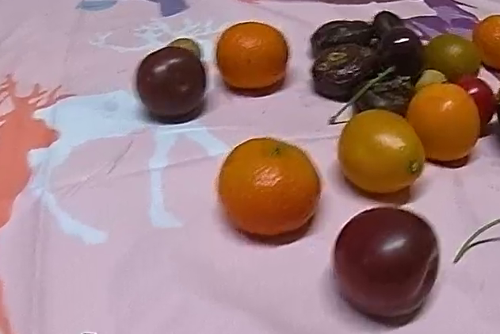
is a 20 mm opening between the fingers too small for the dark plum? Format: JSON
=> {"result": true}
Which way sideways should the dark plum move so that it sits halfway across the photo horizontally? Format: JSON
=> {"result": "left"}
